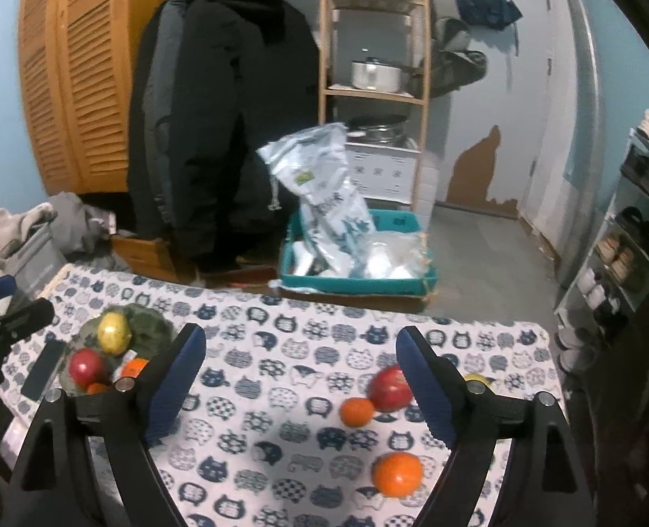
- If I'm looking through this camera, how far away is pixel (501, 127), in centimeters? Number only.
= 125.2
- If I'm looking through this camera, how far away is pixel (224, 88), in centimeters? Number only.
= 50.2
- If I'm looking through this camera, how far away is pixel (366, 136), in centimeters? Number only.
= 79.6
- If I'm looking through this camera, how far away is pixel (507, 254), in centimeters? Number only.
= 128.3
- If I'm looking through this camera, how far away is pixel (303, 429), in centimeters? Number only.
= 33.4
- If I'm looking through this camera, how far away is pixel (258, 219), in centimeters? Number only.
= 70.4
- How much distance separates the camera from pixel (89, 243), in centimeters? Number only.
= 73.1
